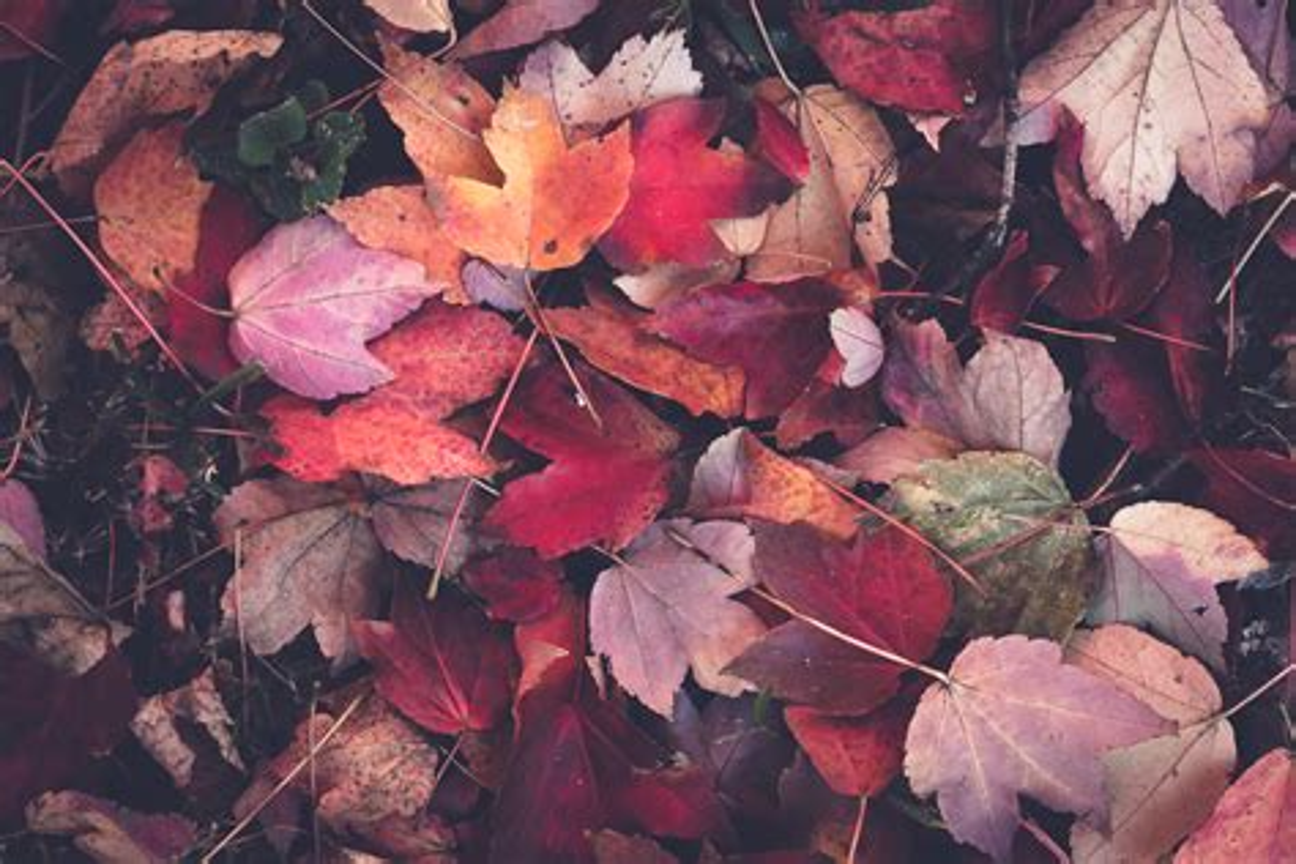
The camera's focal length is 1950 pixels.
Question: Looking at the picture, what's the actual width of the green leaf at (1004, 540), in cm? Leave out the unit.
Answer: 6.5

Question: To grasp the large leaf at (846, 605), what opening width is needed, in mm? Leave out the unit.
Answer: 66

